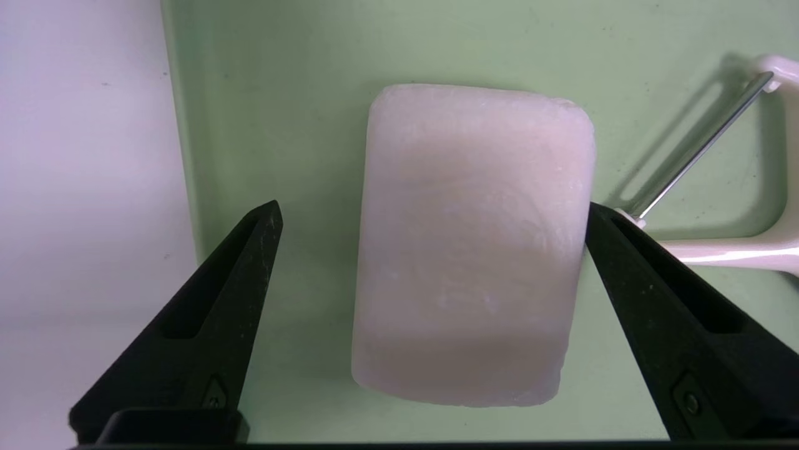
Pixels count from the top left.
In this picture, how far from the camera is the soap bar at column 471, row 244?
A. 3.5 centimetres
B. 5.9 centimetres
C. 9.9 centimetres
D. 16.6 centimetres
C
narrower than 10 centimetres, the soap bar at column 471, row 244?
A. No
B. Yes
B
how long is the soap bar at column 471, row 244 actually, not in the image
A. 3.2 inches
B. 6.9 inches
A
